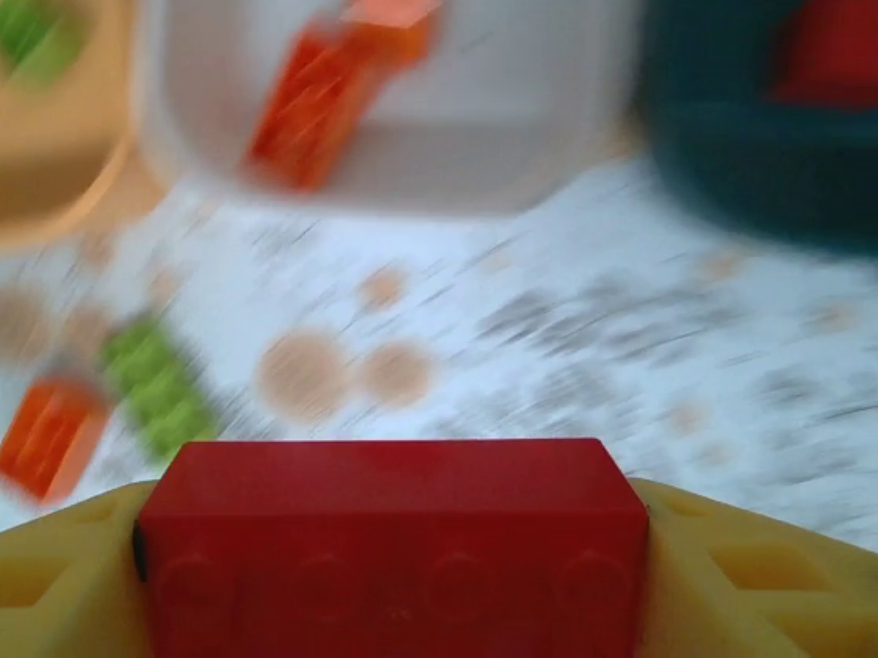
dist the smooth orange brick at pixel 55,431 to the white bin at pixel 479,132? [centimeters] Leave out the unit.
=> 22.5
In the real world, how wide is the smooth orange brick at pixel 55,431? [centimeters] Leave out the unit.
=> 3.6
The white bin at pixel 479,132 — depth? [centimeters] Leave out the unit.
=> 26.0
